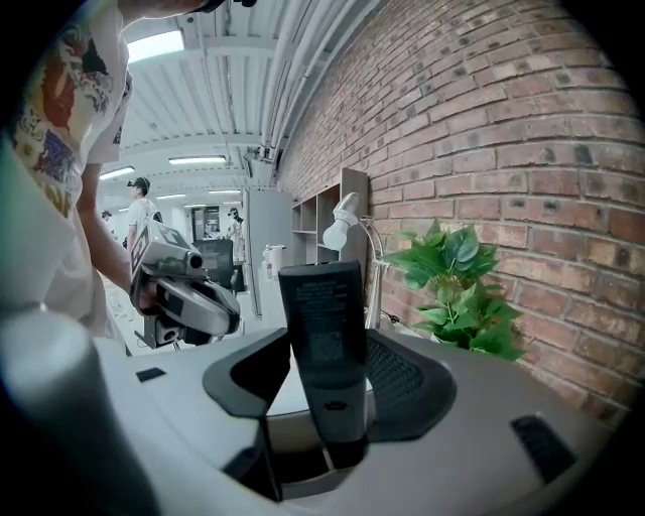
In this picture, how far from the camera is the remote control at (325, 334)? A rough figure will do. Don't use digits. -> four inches
Who's farther from the camera here, the point at (235, 304) or the point at (418, 255)? -> the point at (418, 255)
depth from camera for the point at (442, 132)
A rough figure will do. Don't use digits. -> twelve inches
Who is nearer to the camera, the point at (208, 310) or the point at (441, 225)? -> the point at (208, 310)
Guess how far the point at (252, 245) is from the lens. A rough figure will do. Don't use digits. -> sixty-two inches
depth of the point at (200, 183)
A rough figure will do. Don't use digits. -> one hundred twenty-seven inches
